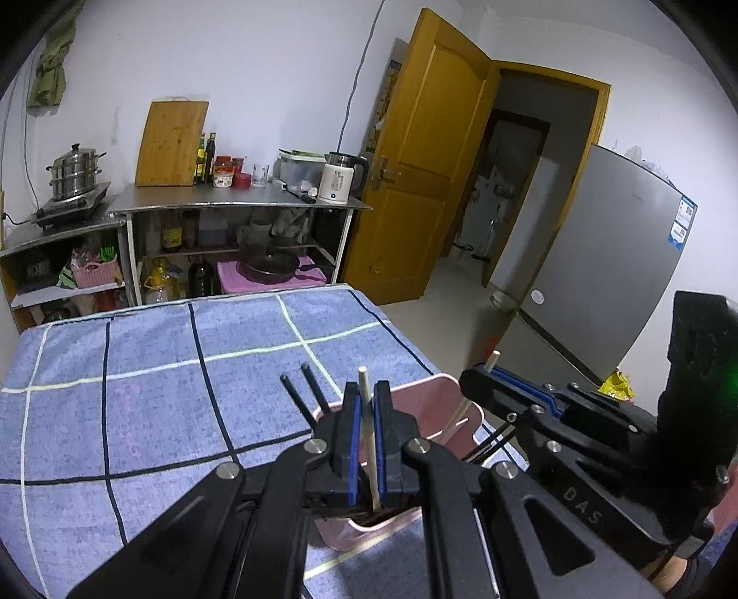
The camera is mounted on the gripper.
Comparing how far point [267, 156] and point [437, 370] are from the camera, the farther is point [267, 156].
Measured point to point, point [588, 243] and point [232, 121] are 65.1 in apart.
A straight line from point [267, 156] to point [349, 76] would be 27.1 in long.
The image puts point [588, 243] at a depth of 30.0 in.
